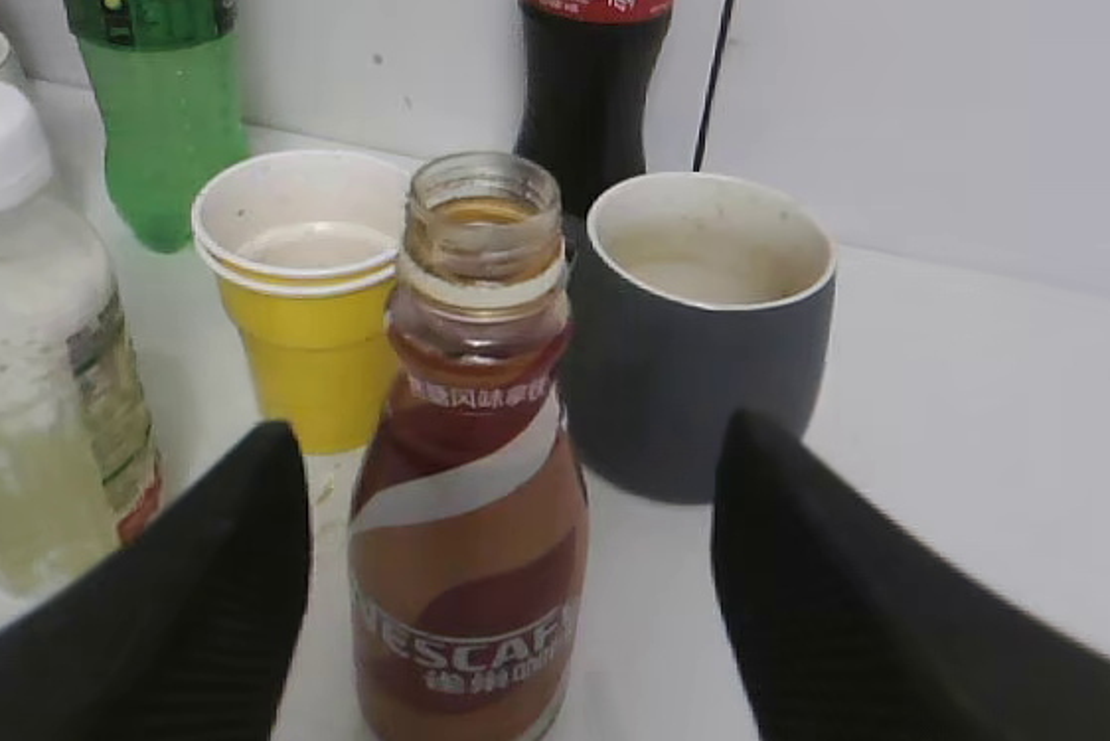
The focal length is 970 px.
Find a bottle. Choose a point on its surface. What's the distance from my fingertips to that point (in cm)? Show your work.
Where the fingertips would meet: at (518, 497), depth ≈ 12.1 cm
Bottle: at (469, 528), depth ≈ 19.3 cm
Forward = object depth − fingertip depth = 19.3 − 12.1 = 7.2 cm
Right of the fingertips ≈ -1.0 cm
Down from the fingertips ≈ 2.1 cm
Total distance = √(forward² + right² + down²) = √(7.2² + (-1.0)² + 2.1²) = 7.6 cm
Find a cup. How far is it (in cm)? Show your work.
Position in the image: (706, 271)
Edge pixels: (677, 500), (716, 177)
Size in pixels = √((716 − 677)² + (500 − 177)²) = 325 px
Real size ≈ 10.8 cm
Depth = focal length × real size ÷ size in pixels = 970 × 10.8 ÷ 325 = 32.2 cm
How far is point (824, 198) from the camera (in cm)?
43.6
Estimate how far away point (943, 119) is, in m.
0.402
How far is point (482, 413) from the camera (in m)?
0.182
